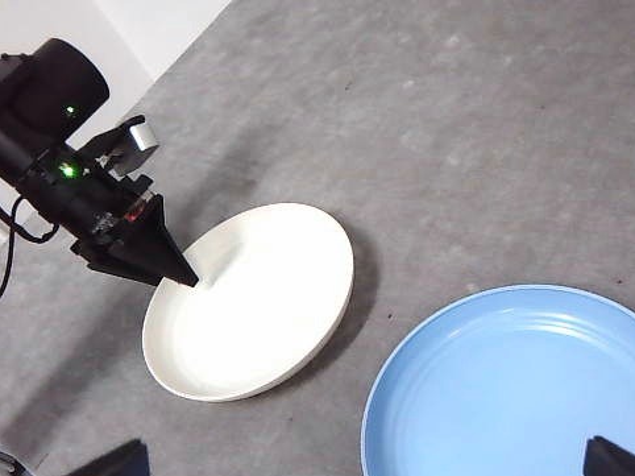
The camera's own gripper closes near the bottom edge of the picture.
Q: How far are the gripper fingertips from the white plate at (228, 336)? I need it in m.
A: Estimated at 0.404 m.
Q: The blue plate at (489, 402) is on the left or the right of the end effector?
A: Easy: right.
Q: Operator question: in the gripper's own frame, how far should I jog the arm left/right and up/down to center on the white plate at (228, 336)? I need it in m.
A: You'd move 0.118 m left and 0.130 m down.
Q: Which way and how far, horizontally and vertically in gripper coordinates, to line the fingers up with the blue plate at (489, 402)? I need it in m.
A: Shift 0.080 m right and 0.121 m down.
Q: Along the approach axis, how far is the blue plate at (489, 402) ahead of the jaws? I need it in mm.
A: Still 235 mm.
